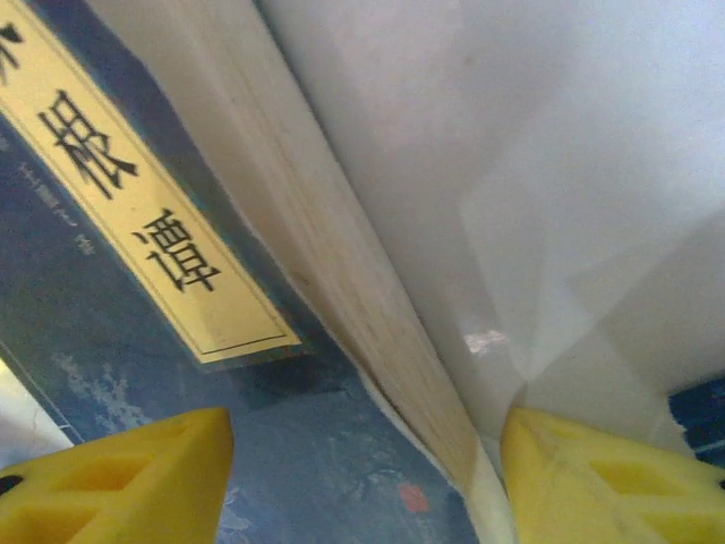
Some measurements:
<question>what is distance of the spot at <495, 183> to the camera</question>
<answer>About 70 mm.</answer>
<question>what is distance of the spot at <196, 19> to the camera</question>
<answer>About 71 mm.</answer>
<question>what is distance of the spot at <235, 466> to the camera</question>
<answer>About 126 mm.</answer>
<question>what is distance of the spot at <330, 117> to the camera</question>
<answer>About 75 mm.</answer>
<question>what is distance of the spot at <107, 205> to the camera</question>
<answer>About 98 mm.</answer>
